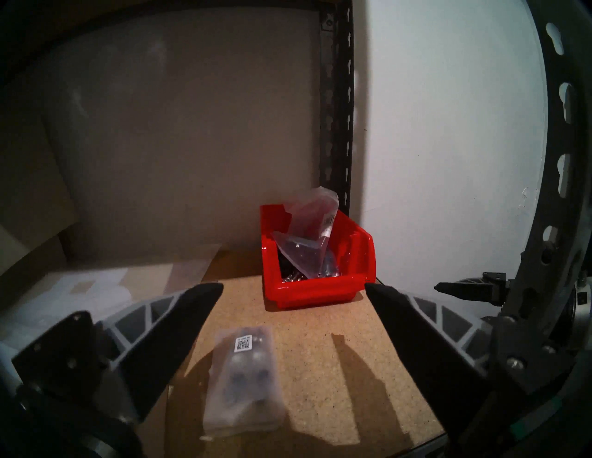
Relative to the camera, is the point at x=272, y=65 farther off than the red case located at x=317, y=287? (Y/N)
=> Y
